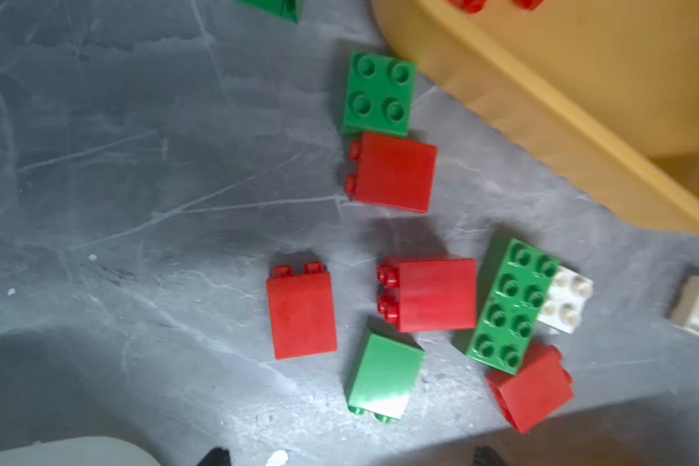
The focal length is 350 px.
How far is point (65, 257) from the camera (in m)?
0.169
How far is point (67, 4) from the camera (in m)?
0.158
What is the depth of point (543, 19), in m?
0.190
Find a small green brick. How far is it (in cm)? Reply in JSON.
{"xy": [520, 282], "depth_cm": 18.6}
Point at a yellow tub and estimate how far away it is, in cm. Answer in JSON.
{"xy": [685, 81], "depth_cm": 20.6}
